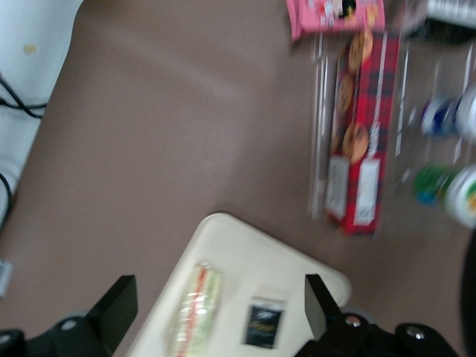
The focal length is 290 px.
Estimate the straight-line distance from the gripper tips to the red box at (369,59). [inches] Round it. Digits only. -> 11
